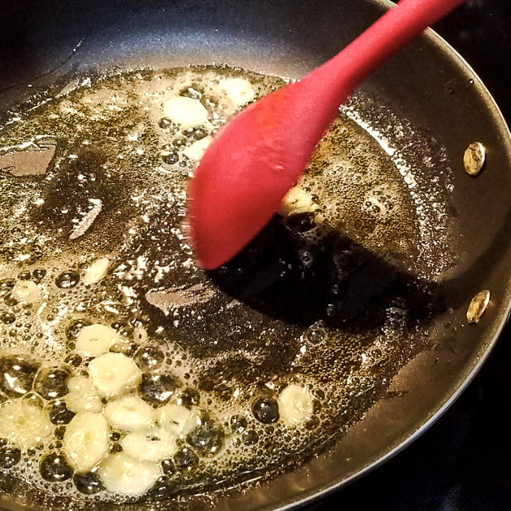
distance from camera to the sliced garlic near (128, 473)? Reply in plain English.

About 29.4 cm.

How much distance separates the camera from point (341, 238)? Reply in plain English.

Approximately 34.9 cm.

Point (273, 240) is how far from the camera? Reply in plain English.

I'd estimate 35.1 cm.

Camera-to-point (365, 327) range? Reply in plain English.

Looks like 32.6 cm.

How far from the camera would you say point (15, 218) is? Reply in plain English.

It's 35.9 cm away.

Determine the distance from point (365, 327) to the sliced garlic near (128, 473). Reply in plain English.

Approximately 10.4 cm.

